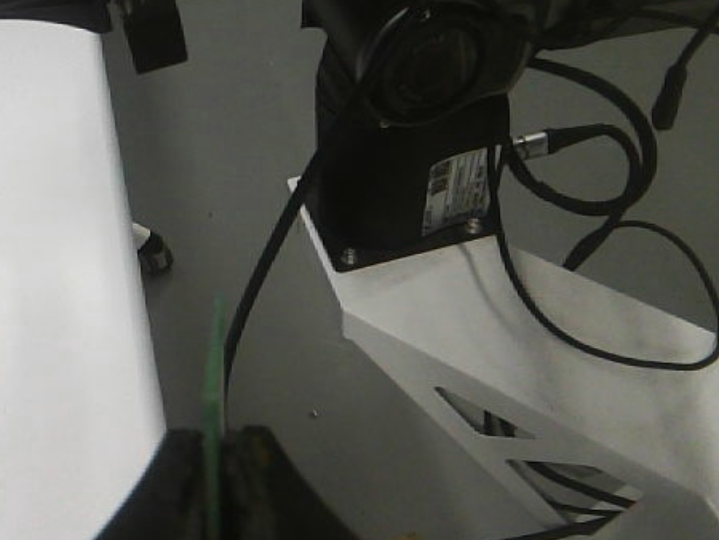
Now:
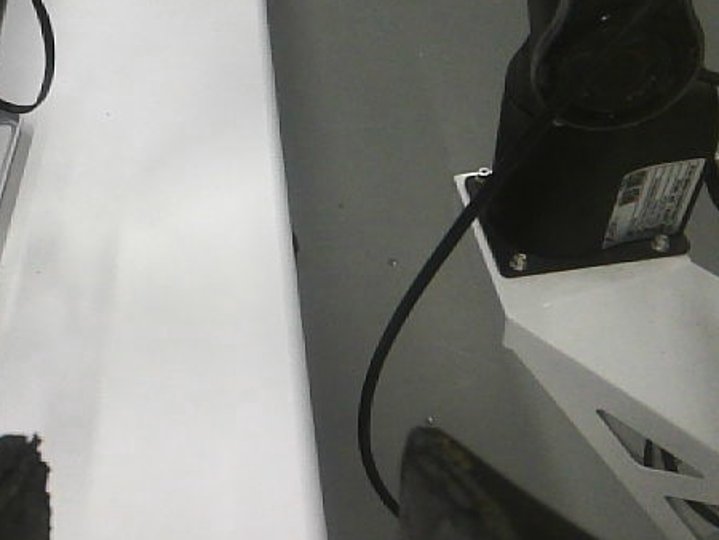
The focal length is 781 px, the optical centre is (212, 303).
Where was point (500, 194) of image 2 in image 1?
[324, 192]
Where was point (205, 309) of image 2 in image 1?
[53, 336]
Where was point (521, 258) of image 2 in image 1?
[351, 252]
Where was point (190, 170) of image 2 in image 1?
[30, 196]
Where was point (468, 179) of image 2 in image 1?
[298, 182]
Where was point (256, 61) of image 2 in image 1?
[89, 82]
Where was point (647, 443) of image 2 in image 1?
[485, 414]
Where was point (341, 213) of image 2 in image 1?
[210, 222]
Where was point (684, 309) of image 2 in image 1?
[500, 284]
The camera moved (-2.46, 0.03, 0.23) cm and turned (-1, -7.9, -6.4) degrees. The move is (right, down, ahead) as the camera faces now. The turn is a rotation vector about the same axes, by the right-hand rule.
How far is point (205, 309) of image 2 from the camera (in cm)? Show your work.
In image 1: (53, 336)
Lens distortion: small
With the camera's turn undone = (53, 336) rotated by (1, 7.9, 6.4) degrees = (161, 310)
Parallax in x = 161 - 205 = -44 px
Pixels from centre = 161 - 212 = -51 px
Depth = (focal length * move right - pixels from centre * move ahead) / parallax = (781 * (-2.46) - (-51) * 0.23) / (-44) = (-1921.26 - (-11.73)) / (-44) = -1909.53 / (-44) = 43.4 cm
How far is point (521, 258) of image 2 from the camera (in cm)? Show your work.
In image 1: (351, 252)
Lens distortion: small
With the camera's turn undone = (351, 252) rotated by (1, 7.9, 6.4) degrees = (472, 259)
Parallax in x = 472 - 521 = -49 px
Pixels from centre = 472 - 212 = 260 px
Depth = (focal length * move right - pixels from centre * move ahead) / parallax = (781 * (-2.46) - 260 * 0.23) / (-49) = (-1921.26 - 59.8) / (-49) = -1981.06 / (-49) = 40.4 cm
